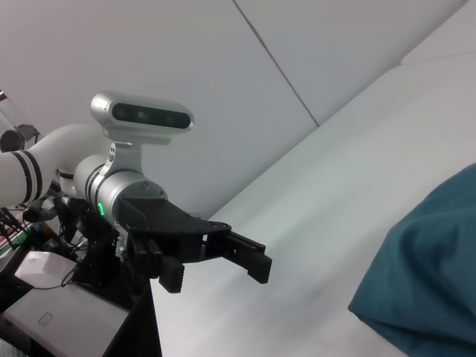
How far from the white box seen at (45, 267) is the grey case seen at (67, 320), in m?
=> About 0.23m.
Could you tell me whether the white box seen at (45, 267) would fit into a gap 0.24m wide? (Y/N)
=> Y
